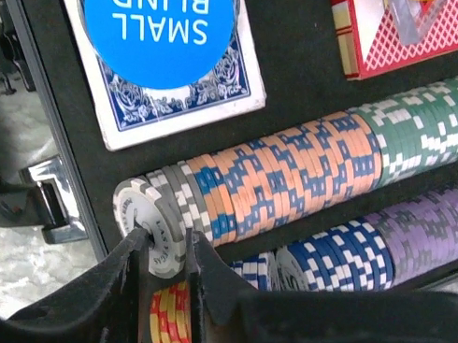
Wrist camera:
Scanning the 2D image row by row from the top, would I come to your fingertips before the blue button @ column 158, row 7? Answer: no
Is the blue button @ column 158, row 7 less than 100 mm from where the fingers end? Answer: yes
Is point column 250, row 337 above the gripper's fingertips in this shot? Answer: no
